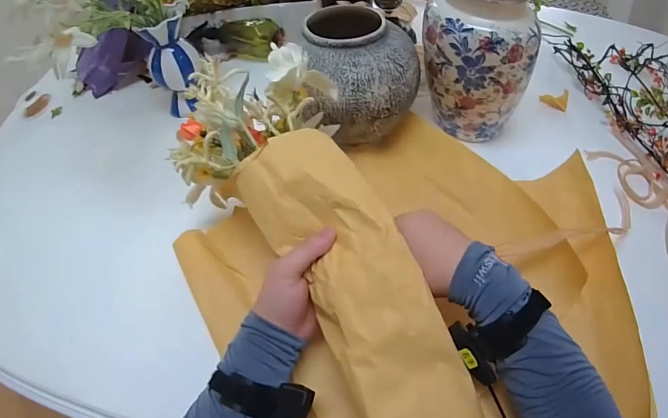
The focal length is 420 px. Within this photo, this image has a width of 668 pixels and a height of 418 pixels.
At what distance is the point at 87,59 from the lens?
2.854 feet

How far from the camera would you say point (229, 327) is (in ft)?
1.585

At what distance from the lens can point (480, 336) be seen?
0.373 m

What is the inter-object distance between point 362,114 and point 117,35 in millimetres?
655

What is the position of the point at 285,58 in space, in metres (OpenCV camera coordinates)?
(-0.051, -0.169, 0.448)

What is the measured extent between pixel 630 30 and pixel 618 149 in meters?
0.847

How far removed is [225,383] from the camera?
0.385m

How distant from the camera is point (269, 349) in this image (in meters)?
0.400

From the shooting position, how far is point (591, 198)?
0.483 m

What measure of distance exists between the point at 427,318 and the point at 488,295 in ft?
0.194

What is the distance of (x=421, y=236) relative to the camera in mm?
398

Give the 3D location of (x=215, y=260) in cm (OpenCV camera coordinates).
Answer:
(-15.3, 6.6, 52.6)

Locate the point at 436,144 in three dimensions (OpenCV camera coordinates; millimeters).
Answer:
(158, -100, 631)

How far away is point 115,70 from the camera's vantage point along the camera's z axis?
83.7cm

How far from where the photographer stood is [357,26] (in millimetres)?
541
